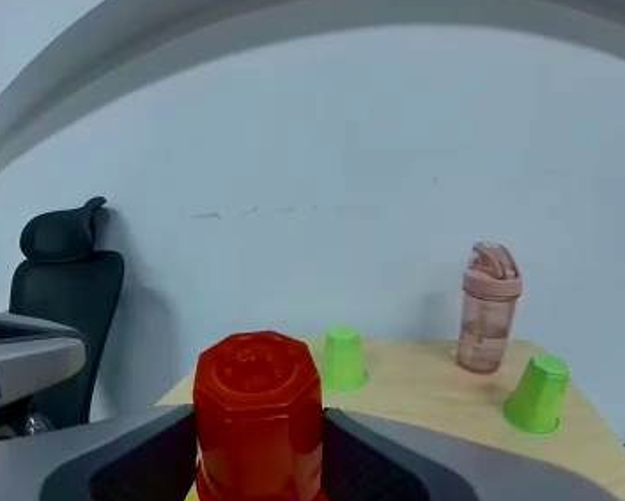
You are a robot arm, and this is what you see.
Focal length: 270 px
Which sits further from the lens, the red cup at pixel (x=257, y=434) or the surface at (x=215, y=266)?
surface at (x=215, y=266)

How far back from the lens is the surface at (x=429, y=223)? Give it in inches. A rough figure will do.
19

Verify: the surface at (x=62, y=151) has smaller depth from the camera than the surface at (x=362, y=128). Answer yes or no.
No

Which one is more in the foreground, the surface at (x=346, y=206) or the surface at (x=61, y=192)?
surface at (x=346, y=206)

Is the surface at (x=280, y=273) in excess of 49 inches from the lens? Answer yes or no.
No

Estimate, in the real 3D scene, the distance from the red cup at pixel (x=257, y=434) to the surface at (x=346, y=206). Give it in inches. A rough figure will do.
18

